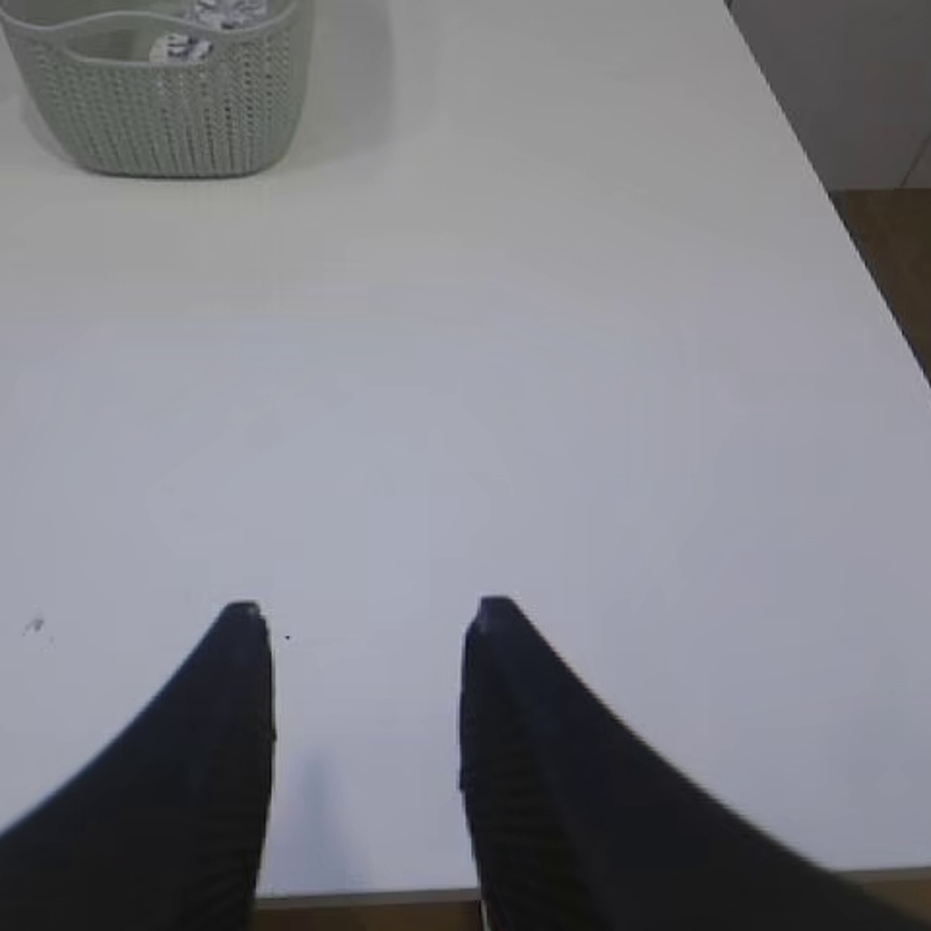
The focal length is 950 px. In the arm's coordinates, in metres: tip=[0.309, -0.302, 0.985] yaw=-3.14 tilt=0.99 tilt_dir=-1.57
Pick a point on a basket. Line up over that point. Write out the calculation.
Basket: at (154, 90)
Where the gripper would land: (341, 872)
Offset right in the picture: about -0.091 m
Offset up in the picture: about 0.344 m
Picture right, in the arm's axes = (cos(yaw), sin(yaw)) = (cos(-3.14), sin(-3.14)) = (-1.000, -0.002)
Picture up, in the arm's axes = (-sin(yaw), cos(yaw)) = (0.002, -1.000)
Move = offset right * picture right + offset up * picture up = -0.091 * (-1.000, -0.002) + 0.344 * (0.002, -1.000) = (0.092, -0.344) m
New position = tip + move = (0.309, -0.302) + (0.092, -0.344) = (0.401, -0.646) m
Distance to move = sqrt(0.092^2 + (-0.344)^2) = 0.356 m
Lined up already (within 0.02 m)? 0.356 >= 0.02, so no
